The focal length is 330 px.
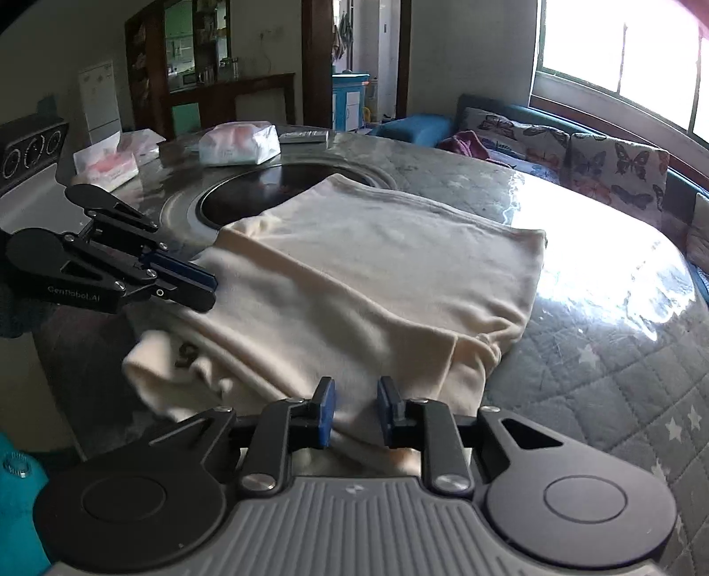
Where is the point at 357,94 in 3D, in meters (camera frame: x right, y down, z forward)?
(0.042, -2.267, 3.015)

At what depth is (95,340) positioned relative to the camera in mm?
214

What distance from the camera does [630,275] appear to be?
0.295m

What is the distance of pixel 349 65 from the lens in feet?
10.821

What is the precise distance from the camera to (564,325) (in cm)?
23.3

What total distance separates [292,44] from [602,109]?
7.920 ft

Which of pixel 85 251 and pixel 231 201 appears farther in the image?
pixel 231 201

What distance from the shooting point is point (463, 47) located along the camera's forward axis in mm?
1464

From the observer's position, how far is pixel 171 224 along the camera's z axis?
359 millimetres

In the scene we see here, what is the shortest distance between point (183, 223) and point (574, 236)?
1.631 ft

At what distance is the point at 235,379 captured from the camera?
174mm

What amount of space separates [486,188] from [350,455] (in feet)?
1.458

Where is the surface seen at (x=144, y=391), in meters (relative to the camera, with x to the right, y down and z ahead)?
(-0.126, 0.051, 0.166)

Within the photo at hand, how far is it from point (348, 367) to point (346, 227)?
0.180 m

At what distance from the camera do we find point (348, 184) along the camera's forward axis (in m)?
0.409

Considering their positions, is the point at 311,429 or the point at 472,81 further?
the point at 472,81

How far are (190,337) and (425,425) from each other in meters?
0.165

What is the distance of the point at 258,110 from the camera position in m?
2.346

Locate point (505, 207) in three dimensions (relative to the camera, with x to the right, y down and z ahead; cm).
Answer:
(20.6, -13.5, 40.1)

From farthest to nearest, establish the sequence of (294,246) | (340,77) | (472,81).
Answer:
(340,77), (472,81), (294,246)

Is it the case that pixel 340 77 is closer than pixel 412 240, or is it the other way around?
pixel 412 240

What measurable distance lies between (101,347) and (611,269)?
1.716 ft

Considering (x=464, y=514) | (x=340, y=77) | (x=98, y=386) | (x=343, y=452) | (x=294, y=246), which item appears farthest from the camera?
(x=340, y=77)
